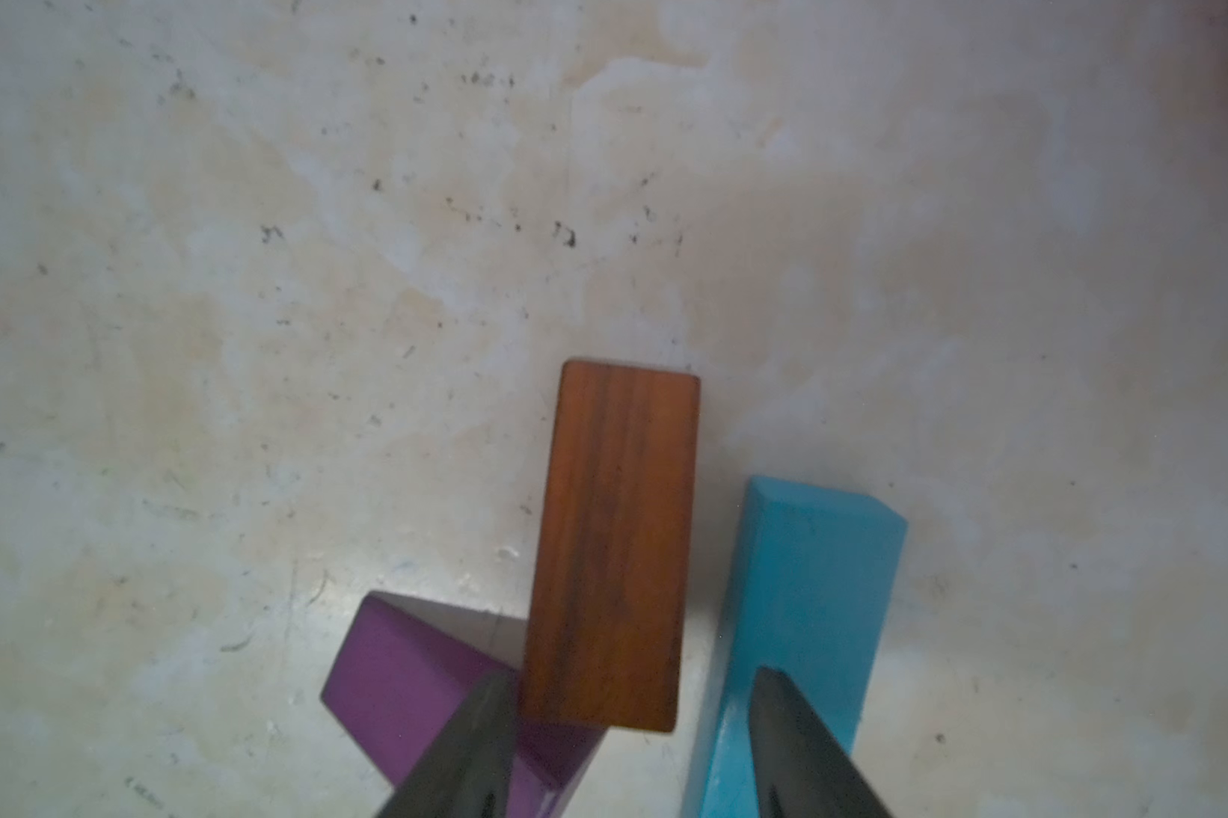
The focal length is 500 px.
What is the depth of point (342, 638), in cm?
11.8
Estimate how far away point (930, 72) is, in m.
0.101
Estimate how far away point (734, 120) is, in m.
0.102
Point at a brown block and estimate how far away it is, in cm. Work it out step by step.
Position in the image: (609, 591)
Opposite edges: (540, 538), (687, 551)
Apparent span = √((687 - 540)² + (551 - 538)²) = 148 px
Real span ≈ 2.8 cm
Distance from the camera = focal length · real span / apparent span = 500 · 2.8 / 148 = 9.5 cm
